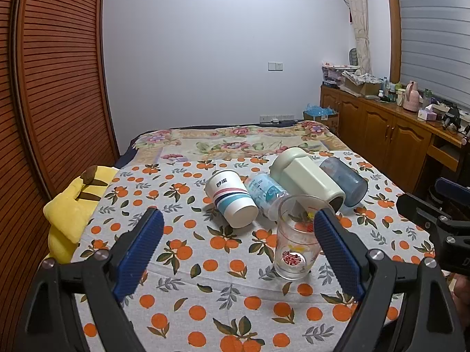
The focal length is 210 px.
Question: Hauling the cup over to the yellow plush toy, which side of the cup is the trailing side, left or right?
Answer: Right.

Question: From the camera's view, can you rule out the yellow plush toy being to the left of the cup?
Answer: No.

